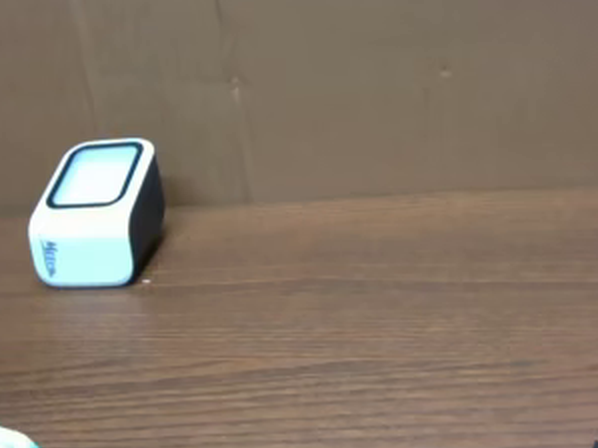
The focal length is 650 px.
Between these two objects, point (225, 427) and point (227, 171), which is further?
point (227, 171)

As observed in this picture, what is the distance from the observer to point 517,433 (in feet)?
1.117

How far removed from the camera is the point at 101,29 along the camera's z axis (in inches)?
23.88

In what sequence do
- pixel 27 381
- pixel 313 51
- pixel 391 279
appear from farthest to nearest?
pixel 313 51
pixel 391 279
pixel 27 381

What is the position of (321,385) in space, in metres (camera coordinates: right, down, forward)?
(0.013, 0.097, 0.392)

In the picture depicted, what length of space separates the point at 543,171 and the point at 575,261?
136mm

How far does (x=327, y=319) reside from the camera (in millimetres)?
453

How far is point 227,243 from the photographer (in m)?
0.580

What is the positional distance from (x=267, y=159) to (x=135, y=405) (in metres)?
0.306

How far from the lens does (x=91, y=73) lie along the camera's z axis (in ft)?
2.057

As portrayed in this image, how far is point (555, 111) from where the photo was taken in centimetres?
57.2

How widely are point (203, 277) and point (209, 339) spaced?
8.8 centimetres

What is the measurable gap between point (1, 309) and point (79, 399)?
6.21 inches

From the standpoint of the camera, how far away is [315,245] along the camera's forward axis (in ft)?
1.825

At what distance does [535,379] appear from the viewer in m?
0.375

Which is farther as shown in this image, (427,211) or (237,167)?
(237,167)

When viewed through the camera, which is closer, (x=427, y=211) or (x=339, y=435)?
(x=339, y=435)

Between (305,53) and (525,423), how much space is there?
37.1 cm

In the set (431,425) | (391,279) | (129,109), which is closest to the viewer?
(431,425)

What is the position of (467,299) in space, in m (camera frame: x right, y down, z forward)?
(0.117, 0.052, 0.457)

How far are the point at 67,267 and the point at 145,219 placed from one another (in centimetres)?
7.5

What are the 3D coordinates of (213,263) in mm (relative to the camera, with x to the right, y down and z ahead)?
(-73, 33, 547)

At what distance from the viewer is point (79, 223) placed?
51.5 centimetres
